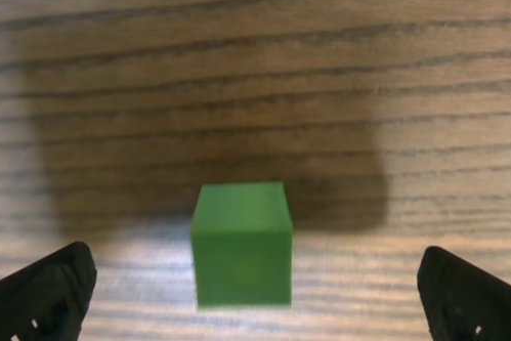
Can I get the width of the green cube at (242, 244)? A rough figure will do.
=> 1 in.
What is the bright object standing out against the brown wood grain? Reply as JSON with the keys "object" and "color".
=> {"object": "cube", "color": "green"}
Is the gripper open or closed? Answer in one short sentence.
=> The gripper is open.
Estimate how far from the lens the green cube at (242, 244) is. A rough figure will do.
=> 3 in.
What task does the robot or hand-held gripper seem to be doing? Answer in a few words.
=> Reaching to pick up a green block
